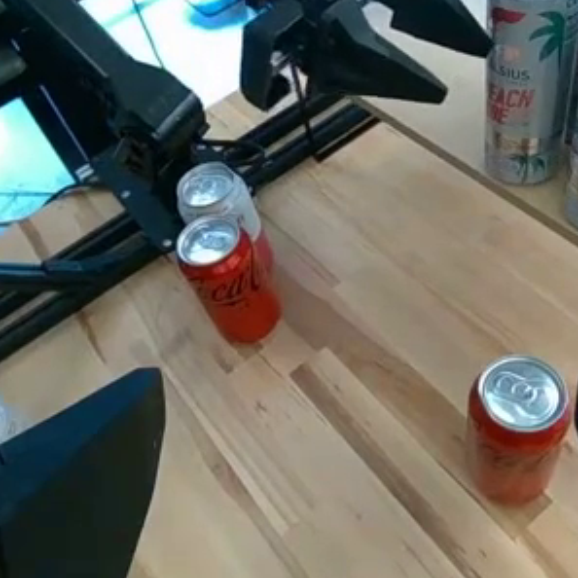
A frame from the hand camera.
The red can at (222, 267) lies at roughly 518 millimetres from the camera.
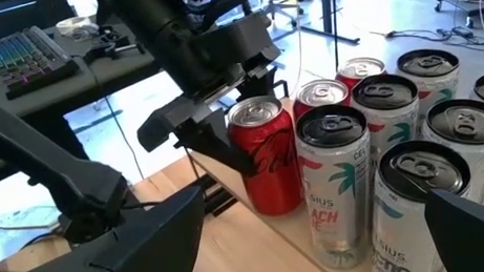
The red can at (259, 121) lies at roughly 328 millimetres from the camera.
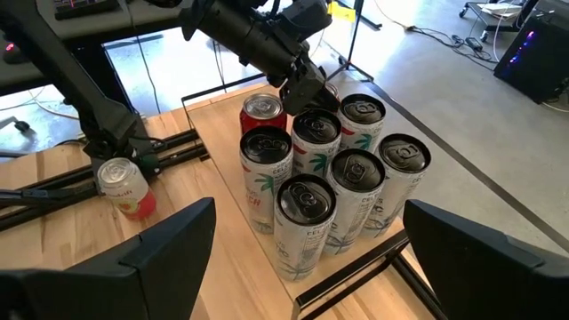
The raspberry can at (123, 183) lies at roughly 481 millimetres from the camera.
